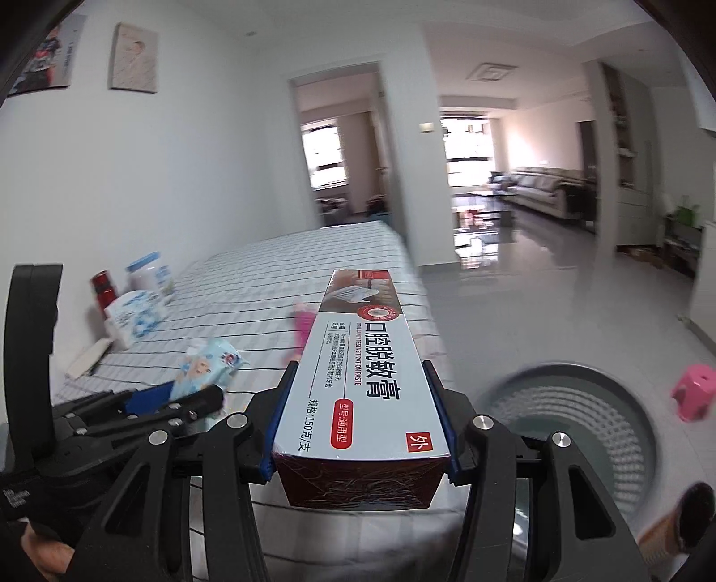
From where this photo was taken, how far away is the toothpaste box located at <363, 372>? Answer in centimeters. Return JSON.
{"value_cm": 10.8}

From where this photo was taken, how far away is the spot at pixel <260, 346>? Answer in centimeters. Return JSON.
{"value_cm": 40.7}

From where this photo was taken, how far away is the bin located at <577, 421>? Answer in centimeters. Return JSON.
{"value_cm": 27.8}

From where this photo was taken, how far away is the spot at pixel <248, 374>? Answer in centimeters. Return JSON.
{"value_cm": 34.7}

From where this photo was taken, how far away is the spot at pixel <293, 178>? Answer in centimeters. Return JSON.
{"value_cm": 212.4}

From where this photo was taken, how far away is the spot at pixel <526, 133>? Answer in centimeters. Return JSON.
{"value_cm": 416.4}

